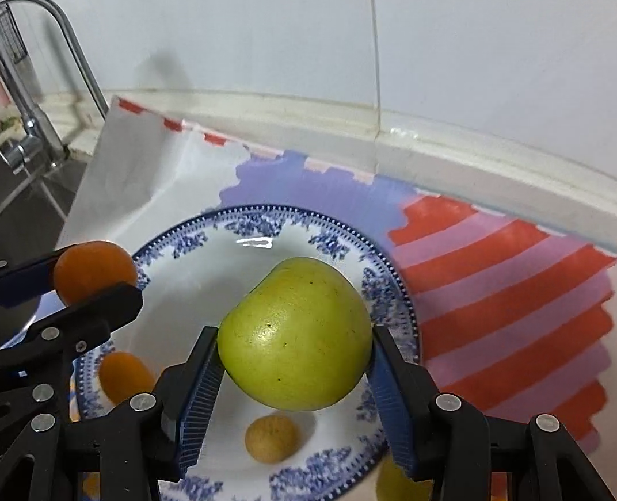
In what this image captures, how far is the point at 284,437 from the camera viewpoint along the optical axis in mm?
152

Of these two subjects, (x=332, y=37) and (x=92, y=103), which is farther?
(x=92, y=103)

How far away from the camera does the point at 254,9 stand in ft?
0.741

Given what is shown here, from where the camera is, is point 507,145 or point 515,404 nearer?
point 515,404

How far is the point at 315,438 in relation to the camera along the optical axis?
6.39 inches

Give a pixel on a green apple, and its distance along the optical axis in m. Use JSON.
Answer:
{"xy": [296, 333], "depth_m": 0.100}

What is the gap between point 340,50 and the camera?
0.738 ft

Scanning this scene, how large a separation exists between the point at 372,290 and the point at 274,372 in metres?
0.122

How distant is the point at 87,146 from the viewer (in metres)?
0.435

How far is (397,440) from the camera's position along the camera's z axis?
7.9 cm

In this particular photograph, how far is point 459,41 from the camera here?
0.177m

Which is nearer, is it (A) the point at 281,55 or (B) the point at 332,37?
(B) the point at 332,37

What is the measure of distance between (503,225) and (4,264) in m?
0.307

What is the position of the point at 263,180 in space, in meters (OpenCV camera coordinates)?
(-0.038, -0.060, 0.298)

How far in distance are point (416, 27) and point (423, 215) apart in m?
0.133

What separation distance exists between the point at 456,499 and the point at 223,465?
0.147m

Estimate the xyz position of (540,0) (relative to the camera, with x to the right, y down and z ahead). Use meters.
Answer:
(0.131, -0.137, 0.128)

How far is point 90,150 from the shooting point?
426 millimetres
